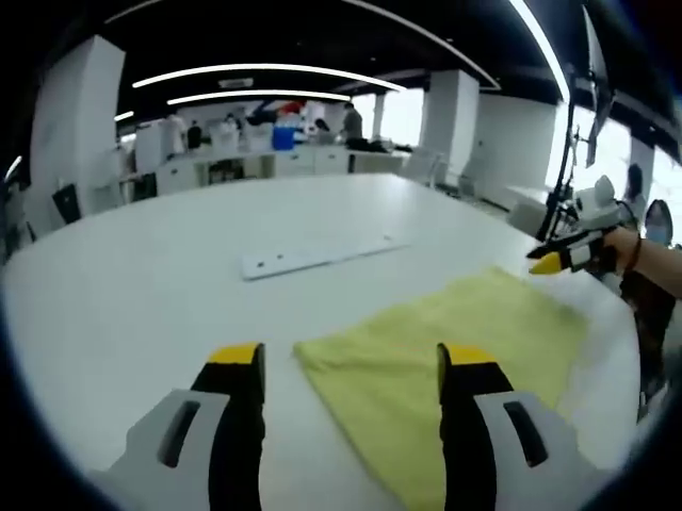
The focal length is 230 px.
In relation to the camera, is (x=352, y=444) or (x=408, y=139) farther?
(x=408, y=139)

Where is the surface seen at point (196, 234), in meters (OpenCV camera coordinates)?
(-0.299, -0.030, 0.369)

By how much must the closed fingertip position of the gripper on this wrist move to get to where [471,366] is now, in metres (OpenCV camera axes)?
(0.056, 0.001, -0.044)

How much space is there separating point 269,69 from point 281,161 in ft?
13.681

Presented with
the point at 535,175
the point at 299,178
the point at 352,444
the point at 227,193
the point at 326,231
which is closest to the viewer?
the point at 352,444

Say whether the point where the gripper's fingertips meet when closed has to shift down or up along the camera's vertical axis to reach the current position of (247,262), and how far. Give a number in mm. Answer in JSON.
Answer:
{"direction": "up", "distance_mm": 33}

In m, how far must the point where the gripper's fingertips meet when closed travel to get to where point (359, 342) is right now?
0.091

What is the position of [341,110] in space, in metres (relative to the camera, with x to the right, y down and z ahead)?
(-0.252, -4.153, 5.807)

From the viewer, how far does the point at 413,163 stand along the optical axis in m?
2.325

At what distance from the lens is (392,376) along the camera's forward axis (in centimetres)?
17.1

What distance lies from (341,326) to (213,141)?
2.088 meters

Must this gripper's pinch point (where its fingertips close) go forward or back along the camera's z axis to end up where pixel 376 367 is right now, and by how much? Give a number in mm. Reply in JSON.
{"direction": "forward", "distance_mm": 54}

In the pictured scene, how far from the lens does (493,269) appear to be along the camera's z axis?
0.346 metres

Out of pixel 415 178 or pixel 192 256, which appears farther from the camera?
pixel 415 178

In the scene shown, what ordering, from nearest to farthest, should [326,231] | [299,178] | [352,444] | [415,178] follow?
1. [352,444]
2. [326,231]
3. [299,178]
4. [415,178]

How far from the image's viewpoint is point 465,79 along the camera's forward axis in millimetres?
2976

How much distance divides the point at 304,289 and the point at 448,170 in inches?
152.85

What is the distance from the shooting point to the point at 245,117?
5041mm

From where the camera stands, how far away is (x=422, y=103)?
4332mm

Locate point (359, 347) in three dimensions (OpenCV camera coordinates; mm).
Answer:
(9, 91, 199)

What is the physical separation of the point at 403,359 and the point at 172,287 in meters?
0.297

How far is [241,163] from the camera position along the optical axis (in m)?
3.952

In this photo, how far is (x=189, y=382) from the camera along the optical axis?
13.6cm

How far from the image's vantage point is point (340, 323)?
0.229 meters

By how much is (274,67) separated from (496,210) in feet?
17.779

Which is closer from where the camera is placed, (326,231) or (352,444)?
(352,444)

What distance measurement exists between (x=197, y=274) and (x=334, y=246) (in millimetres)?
222
